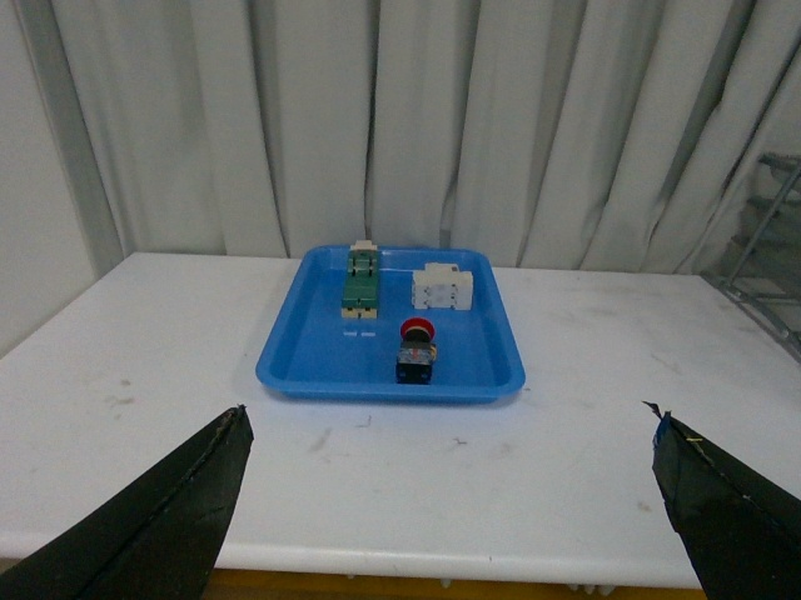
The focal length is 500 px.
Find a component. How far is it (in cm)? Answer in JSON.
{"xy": [441, 286], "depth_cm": 62.5}
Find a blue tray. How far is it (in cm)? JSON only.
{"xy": [321, 355], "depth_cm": 55.0}
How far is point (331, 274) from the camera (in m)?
0.711
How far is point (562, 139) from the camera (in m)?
0.622
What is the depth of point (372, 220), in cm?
70.4
